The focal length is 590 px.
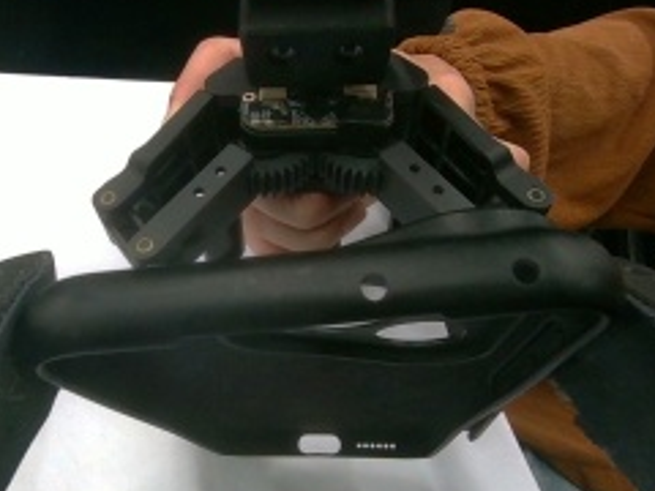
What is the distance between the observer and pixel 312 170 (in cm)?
18.6

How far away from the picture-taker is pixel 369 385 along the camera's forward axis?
102 mm

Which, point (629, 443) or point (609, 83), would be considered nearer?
point (629, 443)

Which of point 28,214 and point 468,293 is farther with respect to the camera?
point 28,214

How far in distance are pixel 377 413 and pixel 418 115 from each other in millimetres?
110

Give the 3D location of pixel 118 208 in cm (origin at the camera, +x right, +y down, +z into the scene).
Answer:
(-6.1, -1.1, 16.6)

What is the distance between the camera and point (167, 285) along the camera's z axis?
0.251 feet

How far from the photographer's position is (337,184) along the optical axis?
18.4 centimetres

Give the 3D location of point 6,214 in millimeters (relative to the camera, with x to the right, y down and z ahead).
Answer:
(-184, -18, 317)

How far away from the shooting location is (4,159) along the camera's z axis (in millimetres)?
360

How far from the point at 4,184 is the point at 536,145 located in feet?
0.997

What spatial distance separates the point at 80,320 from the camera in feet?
0.244

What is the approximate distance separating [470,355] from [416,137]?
10.7cm

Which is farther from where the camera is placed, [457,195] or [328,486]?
[328,486]

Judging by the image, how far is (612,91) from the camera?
0.344 meters

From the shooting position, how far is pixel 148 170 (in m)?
0.170

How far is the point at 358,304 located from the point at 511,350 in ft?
0.103

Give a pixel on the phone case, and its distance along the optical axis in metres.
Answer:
(323,353), 0.095 metres
